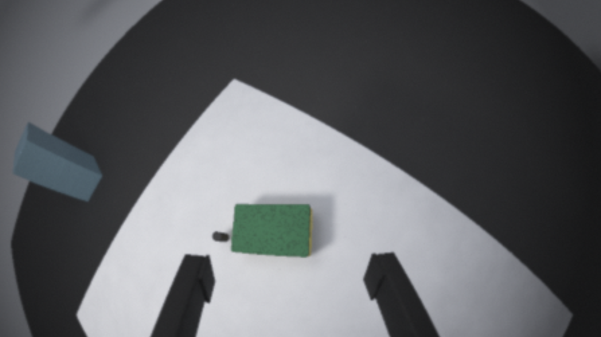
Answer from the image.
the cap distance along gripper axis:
17.8 centimeters.
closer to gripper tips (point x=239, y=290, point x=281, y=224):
Point x=281, y=224.
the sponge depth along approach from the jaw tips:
16.3 centimeters.
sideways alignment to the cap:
Left 8.9 centimeters.
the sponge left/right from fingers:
Left 1.3 centimeters.
